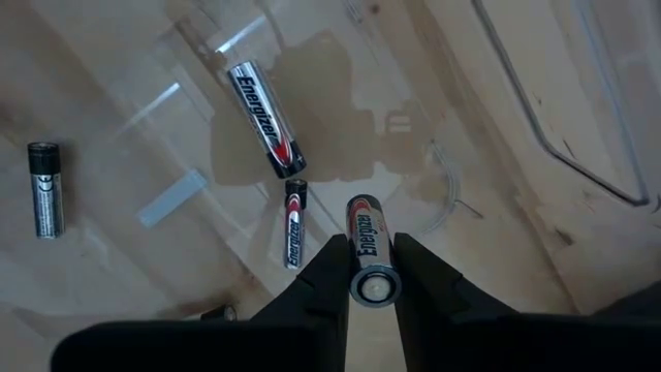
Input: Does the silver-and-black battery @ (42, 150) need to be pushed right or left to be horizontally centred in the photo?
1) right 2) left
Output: 1
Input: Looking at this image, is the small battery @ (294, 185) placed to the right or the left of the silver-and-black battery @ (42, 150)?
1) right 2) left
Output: 1
